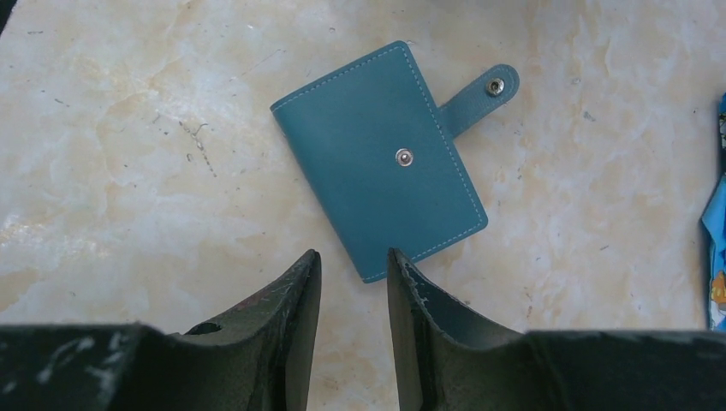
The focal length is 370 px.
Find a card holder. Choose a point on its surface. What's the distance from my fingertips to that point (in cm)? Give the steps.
Where the fingertips would meet: pixel (353, 259), depth ≈ 14.9 cm
Card holder: pixel (366, 128), depth ≈ 18.1 cm
Ahead = object depth − fingertip depth = 18.1 − 14.9 = 3.2 cm
Right of the fingertips ≈ 0.6 cm
Down from the fingertips ≈ -6.0 cm
Total distance = √(ahead² + right² + down²) = √(3.2² + 0.6² + (-6.0)²) = 6.8 cm
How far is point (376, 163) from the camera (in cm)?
18.4
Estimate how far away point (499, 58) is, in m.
0.231
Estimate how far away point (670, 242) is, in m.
0.272
